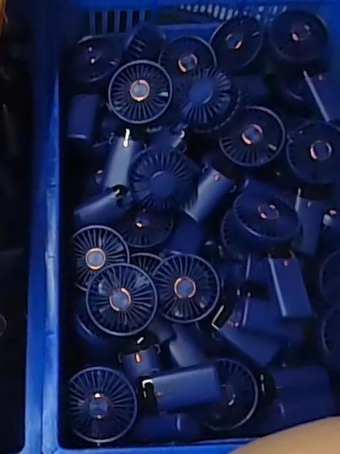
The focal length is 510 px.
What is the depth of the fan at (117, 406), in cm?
58.8
